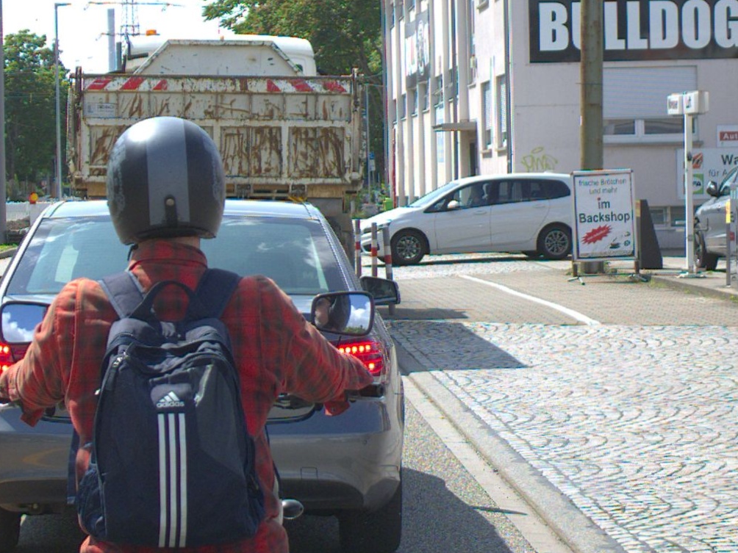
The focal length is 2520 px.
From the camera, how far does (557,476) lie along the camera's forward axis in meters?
13.2

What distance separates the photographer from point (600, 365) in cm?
2037

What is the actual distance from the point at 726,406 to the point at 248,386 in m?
12.0

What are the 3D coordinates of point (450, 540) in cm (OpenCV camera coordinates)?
(36, 114, 1105)

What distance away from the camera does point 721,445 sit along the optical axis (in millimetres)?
14196

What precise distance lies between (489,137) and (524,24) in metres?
8.24

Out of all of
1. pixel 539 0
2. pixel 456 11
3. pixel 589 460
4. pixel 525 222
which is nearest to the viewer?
pixel 589 460

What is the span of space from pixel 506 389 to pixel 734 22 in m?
32.5

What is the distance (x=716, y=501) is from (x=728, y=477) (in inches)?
37.3

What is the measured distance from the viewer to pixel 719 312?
85.7ft

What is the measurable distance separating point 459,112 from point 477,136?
15.3ft

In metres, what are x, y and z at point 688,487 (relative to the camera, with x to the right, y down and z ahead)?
(1.58, 1.03, 12.53)

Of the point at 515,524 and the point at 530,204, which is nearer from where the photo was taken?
the point at 515,524

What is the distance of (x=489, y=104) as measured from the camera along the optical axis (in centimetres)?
5959

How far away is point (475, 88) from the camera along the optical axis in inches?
2518

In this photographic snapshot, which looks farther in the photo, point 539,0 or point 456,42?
point 456,42

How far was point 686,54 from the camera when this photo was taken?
49.8 m

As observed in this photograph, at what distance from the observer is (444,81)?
7237 centimetres

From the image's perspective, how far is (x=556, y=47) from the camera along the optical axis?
163ft

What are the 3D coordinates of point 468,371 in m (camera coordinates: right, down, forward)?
(0.78, 0.74, 19.93)

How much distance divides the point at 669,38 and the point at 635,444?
3597 cm

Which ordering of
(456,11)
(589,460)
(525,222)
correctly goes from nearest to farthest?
(589,460)
(525,222)
(456,11)

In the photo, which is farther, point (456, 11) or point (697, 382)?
point (456, 11)
